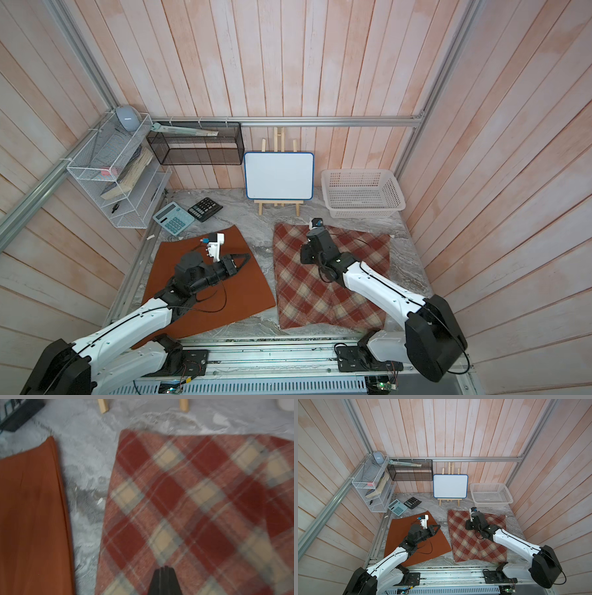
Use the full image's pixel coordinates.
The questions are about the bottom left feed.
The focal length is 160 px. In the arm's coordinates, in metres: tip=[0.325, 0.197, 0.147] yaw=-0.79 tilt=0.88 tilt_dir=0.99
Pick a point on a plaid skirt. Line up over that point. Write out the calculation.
Plaid skirt: pixel (216, 497)
Going straight down, the gripper lands at: (168, 578)
Offset right in the picture ≈ 0.043 m
Offset up in the picture ≈ 0.094 m
Picture right, in the arm's axes = (cos(yaw), sin(yaw)) = (cos(-0.79), sin(-0.79)) = (0.704, -0.710)
Picture up, in the arm's axes = (-sin(yaw), cos(yaw)) = (0.710, 0.704)
Move = offset right · picture right + offset up · picture up = 0.043 · (0.704, -0.710) + 0.094 · (0.710, 0.704) = (0.097, 0.036) m
Goal = tip + move = (0.325, 0.197) + (0.097, 0.036) = (0.422, 0.233) m
Length of the move = √(0.097² + 0.036²) = 0.103 m
Lined up to begin with (within 0.02 m)? 0.103 ≥ 0.02, so no
